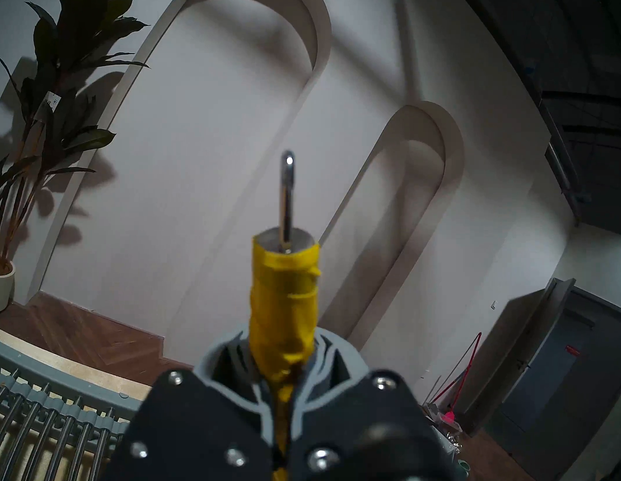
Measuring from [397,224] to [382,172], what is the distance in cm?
42.1

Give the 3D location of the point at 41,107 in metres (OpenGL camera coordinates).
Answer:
(-1.039, 0.527, -0.853)

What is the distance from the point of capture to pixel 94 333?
1.32m

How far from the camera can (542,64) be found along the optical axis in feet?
7.39

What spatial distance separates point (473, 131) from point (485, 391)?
3163 mm

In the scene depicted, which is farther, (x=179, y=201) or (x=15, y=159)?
(x=179, y=201)

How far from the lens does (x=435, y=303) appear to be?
2271 mm

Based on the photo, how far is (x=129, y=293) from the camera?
1.52 meters

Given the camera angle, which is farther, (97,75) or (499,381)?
(499,381)

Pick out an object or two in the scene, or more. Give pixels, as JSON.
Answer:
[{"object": "grey slatted rack", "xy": [19, 419]}]

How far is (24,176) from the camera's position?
37.48 inches

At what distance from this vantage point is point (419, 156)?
207.6cm

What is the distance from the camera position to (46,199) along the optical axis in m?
1.08

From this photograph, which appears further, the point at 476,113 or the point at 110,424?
the point at 476,113

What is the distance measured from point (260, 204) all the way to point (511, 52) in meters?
2.31

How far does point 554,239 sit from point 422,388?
2475mm

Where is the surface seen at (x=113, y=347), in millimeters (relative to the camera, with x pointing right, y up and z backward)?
(-1038, -573, -1334)

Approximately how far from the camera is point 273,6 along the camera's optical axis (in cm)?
141.6
